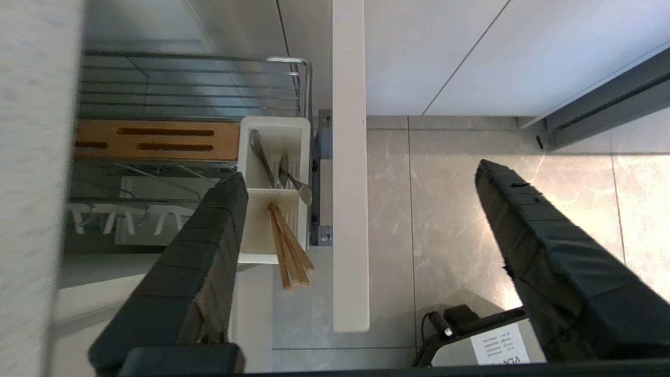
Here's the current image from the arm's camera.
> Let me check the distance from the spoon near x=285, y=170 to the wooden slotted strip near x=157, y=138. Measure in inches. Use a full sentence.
From the spoon near x=285, y=170 to the wooden slotted strip near x=157, y=138 it is 6.1 in.
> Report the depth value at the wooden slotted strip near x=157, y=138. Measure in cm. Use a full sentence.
The wooden slotted strip near x=157, y=138 has a depth from the camera of 40.0 cm.
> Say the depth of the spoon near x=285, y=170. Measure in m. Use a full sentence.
Relative to the camera, the spoon near x=285, y=170 sits at a depth of 0.437 m.
